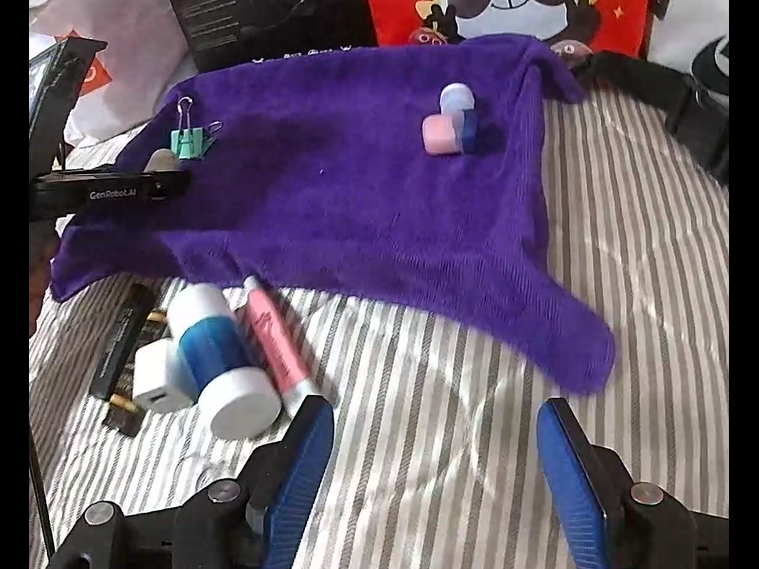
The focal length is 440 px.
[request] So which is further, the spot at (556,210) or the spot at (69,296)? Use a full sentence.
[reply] Comparing how far the spot at (556,210) and the spot at (69,296) are from the camera, the farther is the spot at (69,296).
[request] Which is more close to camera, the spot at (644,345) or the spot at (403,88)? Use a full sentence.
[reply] Comparing how far the spot at (644,345) and the spot at (403,88) are from the camera, the nearer is the spot at (644,345).
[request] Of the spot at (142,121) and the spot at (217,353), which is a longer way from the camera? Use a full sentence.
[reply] Of the spot at (142,121) and the spot at (217,353), the more distant from the viewpoint is the spot at (142,121).
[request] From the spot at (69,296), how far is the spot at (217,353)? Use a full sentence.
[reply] The direct distance between the spot at (69,296) and the spot at (217,353) works out to 21.2 cm.
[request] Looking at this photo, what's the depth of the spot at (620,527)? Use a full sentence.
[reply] The spot at (620,527) has a depth from the camera of 6.0 cm.
